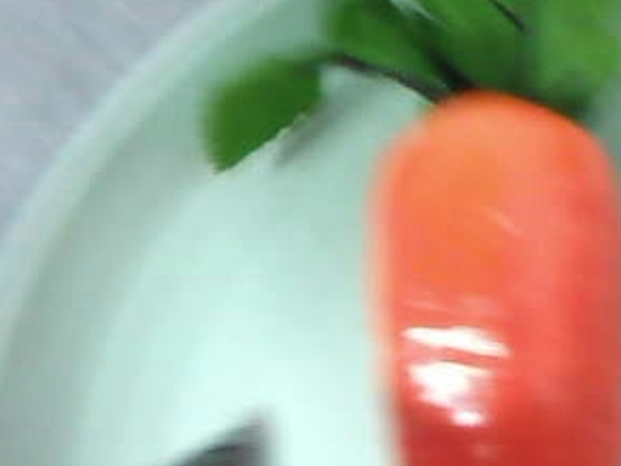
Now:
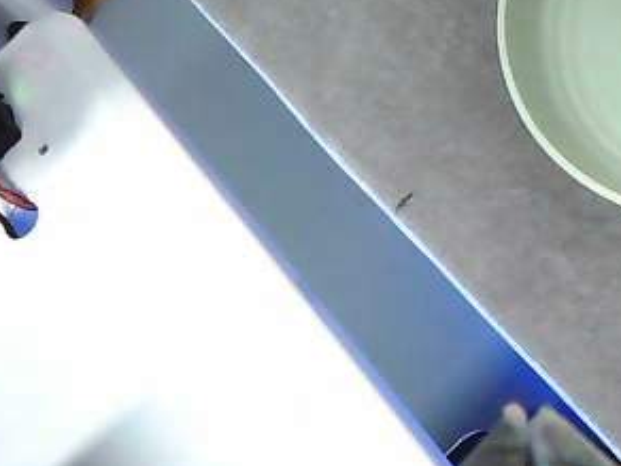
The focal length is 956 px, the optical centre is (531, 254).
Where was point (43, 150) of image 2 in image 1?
out of view
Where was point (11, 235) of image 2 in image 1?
out of view
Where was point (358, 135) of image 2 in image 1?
out of view
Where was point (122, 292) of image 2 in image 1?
out of view
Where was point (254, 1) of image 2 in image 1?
out of view
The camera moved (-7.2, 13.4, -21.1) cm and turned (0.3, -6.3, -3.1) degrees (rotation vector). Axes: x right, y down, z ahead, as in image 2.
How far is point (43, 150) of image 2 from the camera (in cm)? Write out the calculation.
Same point in image 1: out of view, so can't triangulate
Depth by eye ≈ 47.5 cm
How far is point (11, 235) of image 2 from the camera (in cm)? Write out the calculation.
Same point in image 1: out of view, so can't triangulate
Depth by eye ≈ 45.9 cm
